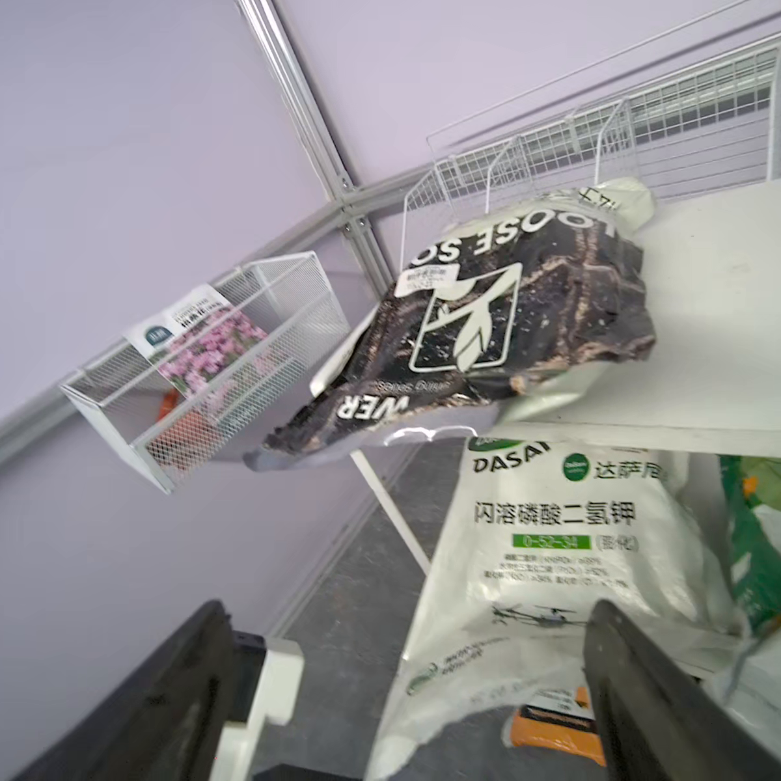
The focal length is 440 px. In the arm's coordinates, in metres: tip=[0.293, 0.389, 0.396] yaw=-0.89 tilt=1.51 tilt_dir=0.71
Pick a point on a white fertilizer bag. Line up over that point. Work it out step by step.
White fertilizer bag: at (552, 540)
Spot straight below the gripper: (470, 727)
Error right in the picture ≈ 0.034 m
Error up in the picture ≈ 0.139 m
Picture right, in the arm's axes = (cos(yaw), sin(yaw)) = (cos(-0.89), sin(-0.89)) = (0.629, -0.777)
Picture up, in the arm's axes = (-sin(yaw), cos(yaw)) = (0.777, 0.629)
Move = error right * picture right + error up * picture up = 0.034 * (0.629, -0.777) + 0.139 * (0.777, 0.629) = (0.129, 0.061) m
New position = tip + move = (0.293, 0.389) + (0.129, 0.061) = (0.422, 0.450) m
Distance to move = sqrt(0.129^2 + 0.061^2) = 0.143 m
Lined up before the move (within 0.02 m)? 0.143 >= 0.02, so no
